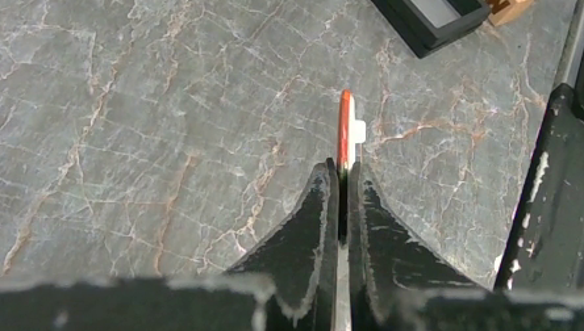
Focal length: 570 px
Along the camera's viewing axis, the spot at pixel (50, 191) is 0.256 meters out.
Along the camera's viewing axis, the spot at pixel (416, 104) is 0.351 meters out.
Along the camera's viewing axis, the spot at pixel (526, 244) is 0.331 meters out.
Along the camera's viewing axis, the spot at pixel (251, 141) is 0.300 meters out.
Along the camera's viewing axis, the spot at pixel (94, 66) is 0.288 meters out.
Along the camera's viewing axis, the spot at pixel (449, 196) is 0.328 meters out.
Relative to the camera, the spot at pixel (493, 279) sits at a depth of 0.314 meters.
